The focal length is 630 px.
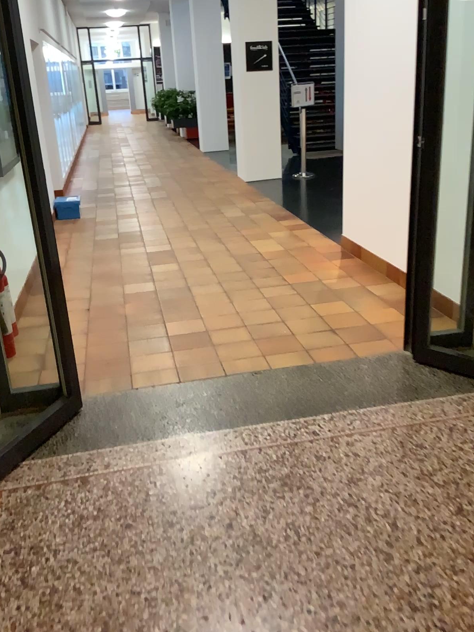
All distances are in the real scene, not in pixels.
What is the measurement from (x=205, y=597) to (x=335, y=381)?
154cm

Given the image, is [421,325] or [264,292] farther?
[264,292]

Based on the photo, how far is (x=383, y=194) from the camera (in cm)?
473

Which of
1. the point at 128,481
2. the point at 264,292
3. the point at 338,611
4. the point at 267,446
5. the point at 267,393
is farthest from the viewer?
the point at 264,292

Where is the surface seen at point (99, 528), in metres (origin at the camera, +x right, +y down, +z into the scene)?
(-0.49, 0.76, 2.28)

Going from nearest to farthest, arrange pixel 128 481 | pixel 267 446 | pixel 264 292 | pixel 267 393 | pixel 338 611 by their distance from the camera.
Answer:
pixel 338 611
pixel 128 481
pixel 267 446
pixel 267 393
pixel 264 292

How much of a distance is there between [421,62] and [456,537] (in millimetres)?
2048

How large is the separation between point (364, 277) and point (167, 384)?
2.08 metres

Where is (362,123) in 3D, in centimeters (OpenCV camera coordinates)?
(95, -146, 476)

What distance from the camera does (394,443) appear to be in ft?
8.84

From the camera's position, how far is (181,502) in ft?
7.86

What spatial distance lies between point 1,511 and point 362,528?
1.34 meters

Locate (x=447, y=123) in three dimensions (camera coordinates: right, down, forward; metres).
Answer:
(1.07, -0.98, 3.18)

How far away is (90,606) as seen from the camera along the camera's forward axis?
1950 mm

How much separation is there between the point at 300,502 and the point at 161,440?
75 cm

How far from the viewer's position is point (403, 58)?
4.19 m

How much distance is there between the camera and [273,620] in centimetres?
187

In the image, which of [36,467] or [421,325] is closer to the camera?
[36,467]

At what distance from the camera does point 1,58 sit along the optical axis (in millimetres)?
2519

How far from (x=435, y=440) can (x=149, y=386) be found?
1.45m

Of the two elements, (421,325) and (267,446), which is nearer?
(267,446)

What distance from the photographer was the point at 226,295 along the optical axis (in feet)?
15.0

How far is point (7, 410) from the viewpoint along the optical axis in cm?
312
